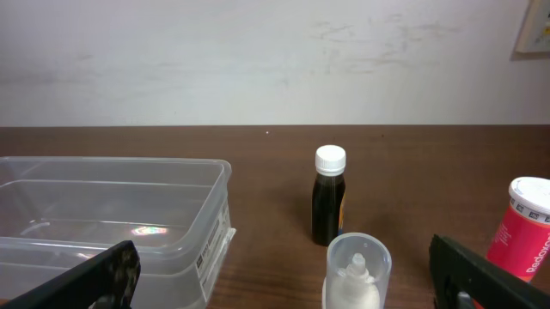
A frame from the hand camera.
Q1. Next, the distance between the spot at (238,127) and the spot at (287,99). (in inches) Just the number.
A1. 5.2

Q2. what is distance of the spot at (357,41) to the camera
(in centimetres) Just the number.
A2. 54.9

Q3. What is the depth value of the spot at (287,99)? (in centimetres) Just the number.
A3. 62.9

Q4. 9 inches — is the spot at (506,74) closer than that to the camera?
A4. no

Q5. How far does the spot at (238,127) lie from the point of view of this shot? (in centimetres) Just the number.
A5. 65.7

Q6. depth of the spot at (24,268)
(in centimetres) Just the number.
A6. 23.6

